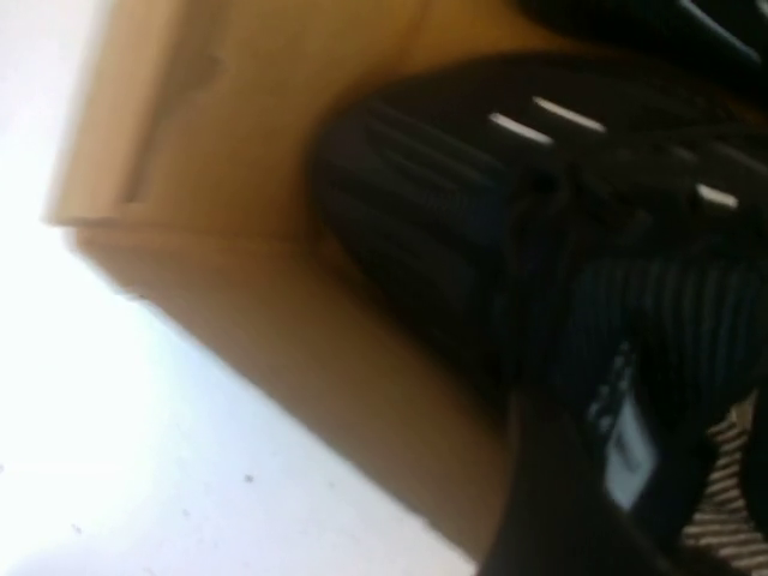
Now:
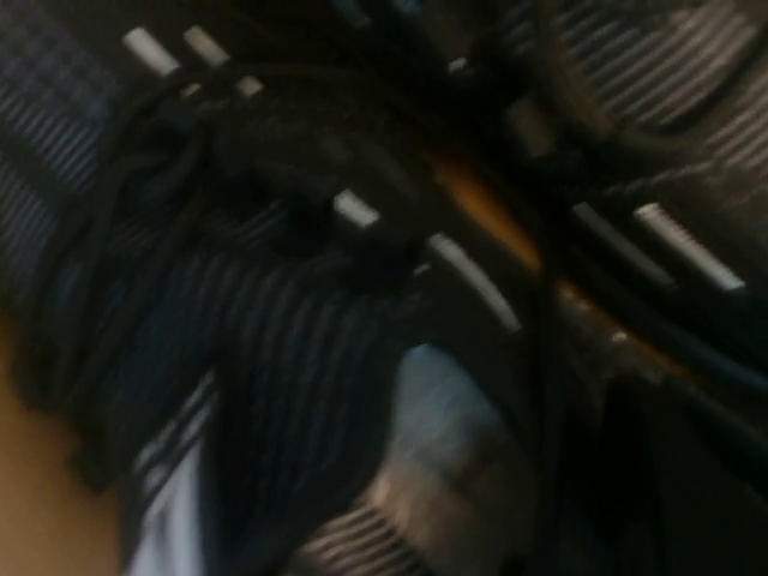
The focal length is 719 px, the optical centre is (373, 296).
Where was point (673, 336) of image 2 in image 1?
out of view
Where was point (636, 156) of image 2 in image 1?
out of view
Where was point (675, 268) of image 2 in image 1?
out of view
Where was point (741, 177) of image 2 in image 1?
out of view
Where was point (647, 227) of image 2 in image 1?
out of view
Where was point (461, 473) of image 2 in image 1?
out of view
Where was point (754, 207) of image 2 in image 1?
out of view
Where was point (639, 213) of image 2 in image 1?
out of view
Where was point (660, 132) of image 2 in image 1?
out of view
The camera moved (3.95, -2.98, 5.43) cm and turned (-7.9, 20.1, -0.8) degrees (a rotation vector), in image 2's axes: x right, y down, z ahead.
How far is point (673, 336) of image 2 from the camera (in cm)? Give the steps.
Same point in image 1: out of view, so can't triangulate
Estimated depth ≈ 14.7 cm
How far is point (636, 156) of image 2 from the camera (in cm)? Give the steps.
Same point in image 1: out of view, so can't triangulate
Estimated depth ≈ 12.6 cm
